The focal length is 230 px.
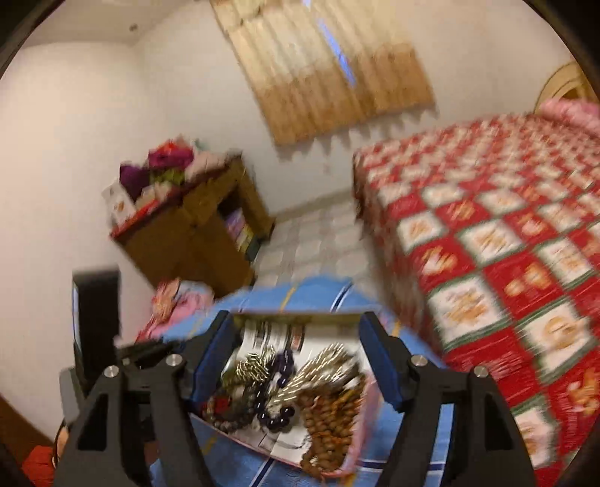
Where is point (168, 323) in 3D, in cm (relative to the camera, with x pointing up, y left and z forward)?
(-35.7, 65.5, 104.4)

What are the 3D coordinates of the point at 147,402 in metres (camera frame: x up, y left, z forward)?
(-0.053, 0.053, 0.058)

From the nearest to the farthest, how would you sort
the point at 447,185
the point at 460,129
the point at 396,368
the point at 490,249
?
the point at 396,368 → the point at 490,249 → the point at 447,185 → the point at 460,129

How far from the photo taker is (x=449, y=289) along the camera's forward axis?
24.2 centimetres

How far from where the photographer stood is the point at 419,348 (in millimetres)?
191

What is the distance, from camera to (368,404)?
0.429 feet

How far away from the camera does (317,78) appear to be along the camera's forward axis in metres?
1.435

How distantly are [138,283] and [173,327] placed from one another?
3.701ft

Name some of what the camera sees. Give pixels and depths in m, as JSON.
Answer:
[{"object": "wooden beads", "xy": [326, 419], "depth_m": 0.141}, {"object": "tin", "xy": [293, 318], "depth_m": 0.263}]

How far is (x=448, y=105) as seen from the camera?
137.3 cm

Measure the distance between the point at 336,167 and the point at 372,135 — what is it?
0.453 meters

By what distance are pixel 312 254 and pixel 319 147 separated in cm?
98.4

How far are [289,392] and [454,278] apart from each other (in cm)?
24.4

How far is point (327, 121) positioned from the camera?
164.4 cm

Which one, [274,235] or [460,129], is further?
[274,235]

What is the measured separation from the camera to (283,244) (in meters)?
1.877

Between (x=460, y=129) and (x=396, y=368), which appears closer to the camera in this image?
(x=396, y=368)

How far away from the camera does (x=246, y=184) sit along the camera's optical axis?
1.857 m
